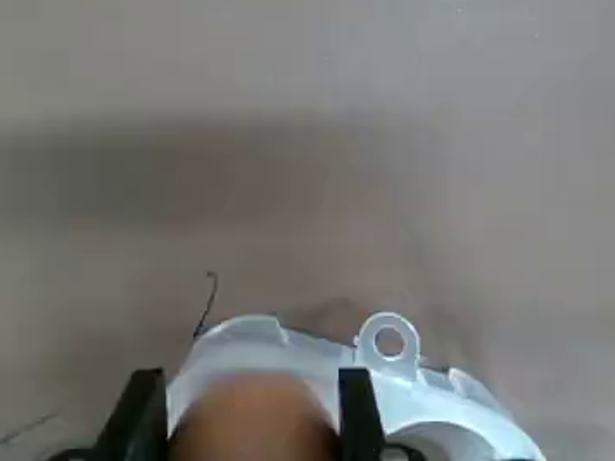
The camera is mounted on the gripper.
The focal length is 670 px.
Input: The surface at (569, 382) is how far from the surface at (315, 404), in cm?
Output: 8.4 centimeters
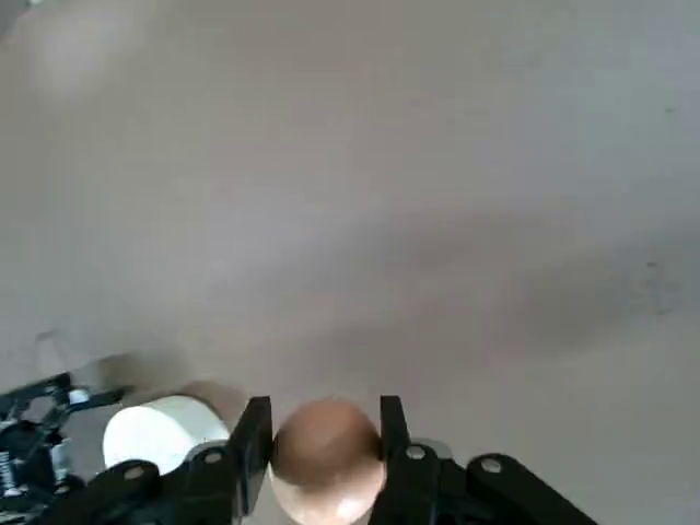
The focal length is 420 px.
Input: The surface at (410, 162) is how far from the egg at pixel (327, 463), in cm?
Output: 19.7 centimeters
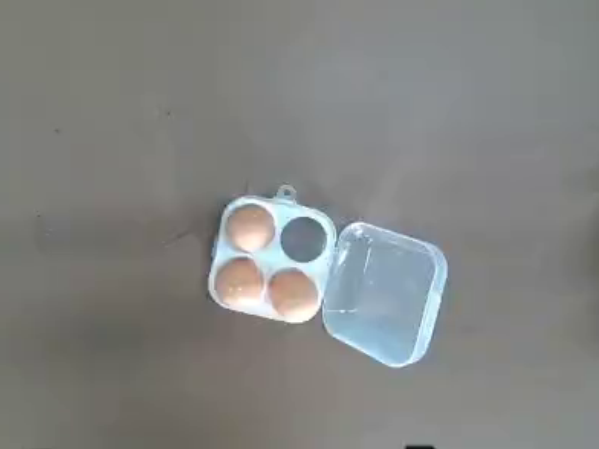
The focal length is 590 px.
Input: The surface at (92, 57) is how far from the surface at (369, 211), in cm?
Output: 28.6 centimeters
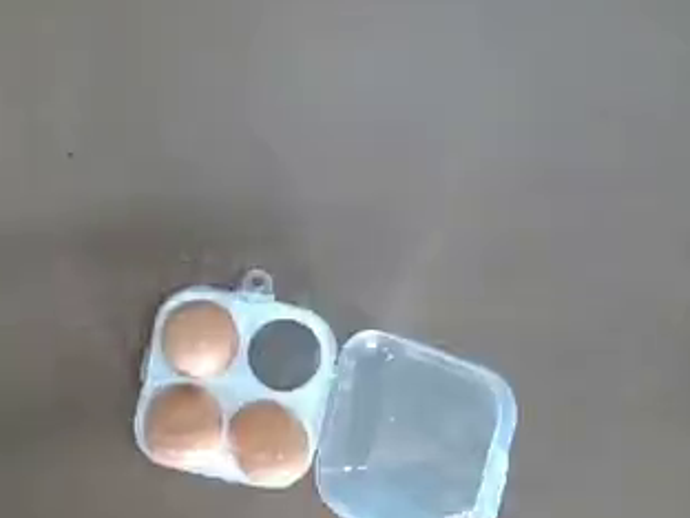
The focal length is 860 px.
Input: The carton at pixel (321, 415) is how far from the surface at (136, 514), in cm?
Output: 14.2 centimeters
